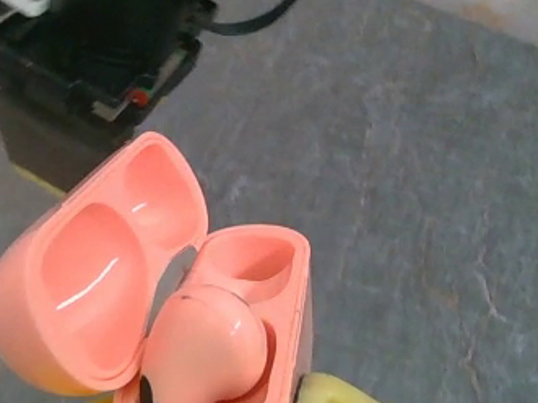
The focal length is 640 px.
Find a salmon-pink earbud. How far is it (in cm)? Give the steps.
Position in the image: (207, 340)
Edges: (150, 387), (252, 312)
Apparent size = √((252 - 150)² + (387 - 312)²) = 127 px
Actual size ≈ 1.5 cm
Distance from the camera = focal length × actual size / apparent size = 640 × 1.5 / 127 = 7.6 cm
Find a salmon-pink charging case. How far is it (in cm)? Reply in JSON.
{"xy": [69, 294], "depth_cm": 7.8}
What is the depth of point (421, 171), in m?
0.50
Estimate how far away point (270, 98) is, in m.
0.55
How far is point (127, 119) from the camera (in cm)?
26.6
